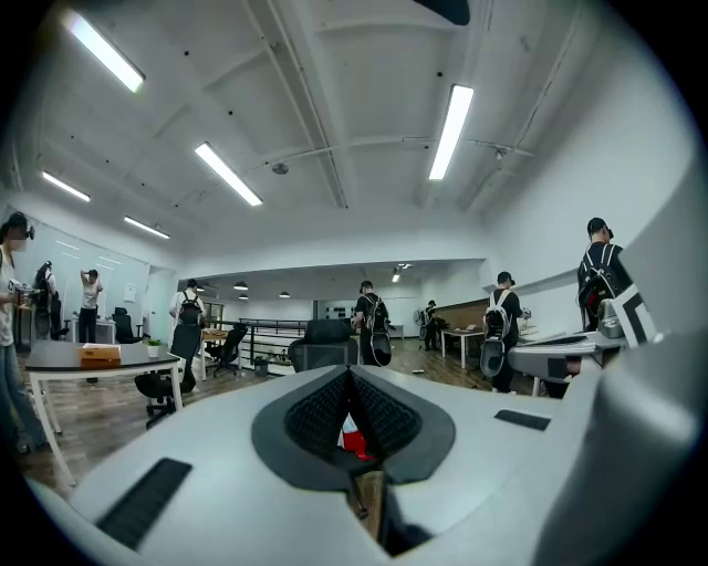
1. If I drew a straight line from point (208, 295) to point (231, 185), how long would it be (feet)? Leave out the unit.
16.4
2. Estimate how far from the lens point (328, 241) is. I need it in feet. Leave out the unit.
10.6
3. what's the gap in depth from point (457, 327) to point (398, 270)
I need it in feet. Leave out the unit.
3.1
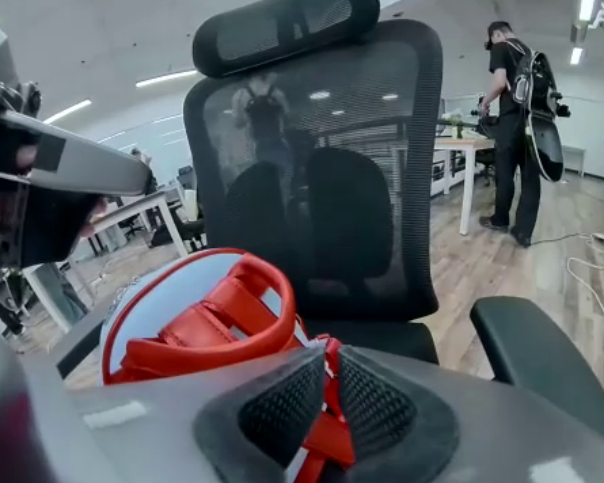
4. If I drew a straight line from point (504, 251) to point (163, 261), how long would it be (feet)? Leave out the unit.
11.2
5. Estimate how far from the lens point (402, 238) is. I need it in feet. Leave out the unit.
1.0
